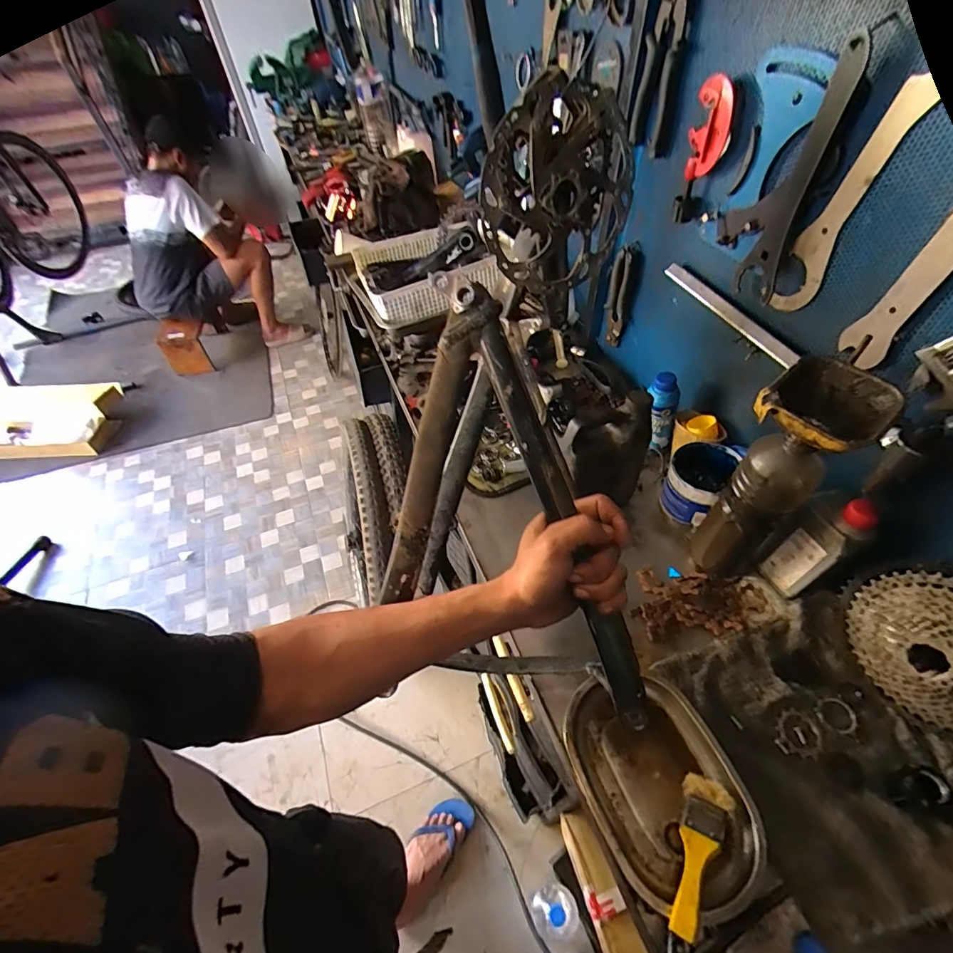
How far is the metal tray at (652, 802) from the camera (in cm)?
49.2
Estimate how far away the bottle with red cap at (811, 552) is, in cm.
57.4
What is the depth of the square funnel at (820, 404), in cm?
43.6
